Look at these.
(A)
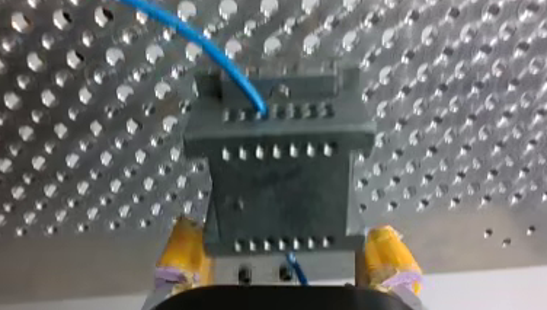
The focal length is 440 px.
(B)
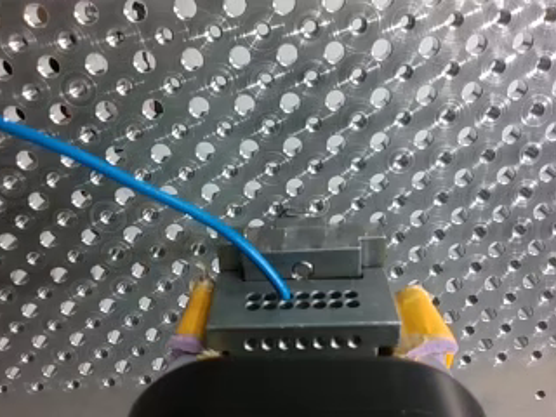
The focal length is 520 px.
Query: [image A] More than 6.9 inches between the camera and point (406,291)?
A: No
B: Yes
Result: A
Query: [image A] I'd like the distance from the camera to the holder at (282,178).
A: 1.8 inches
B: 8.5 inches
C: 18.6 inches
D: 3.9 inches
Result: D
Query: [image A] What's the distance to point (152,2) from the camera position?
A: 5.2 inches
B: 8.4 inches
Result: B
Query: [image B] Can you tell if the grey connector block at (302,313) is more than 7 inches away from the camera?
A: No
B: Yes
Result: A
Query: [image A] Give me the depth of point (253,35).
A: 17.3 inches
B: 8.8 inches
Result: B
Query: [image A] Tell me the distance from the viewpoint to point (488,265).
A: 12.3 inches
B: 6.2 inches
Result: A
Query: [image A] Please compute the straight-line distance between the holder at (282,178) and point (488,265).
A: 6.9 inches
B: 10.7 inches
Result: B
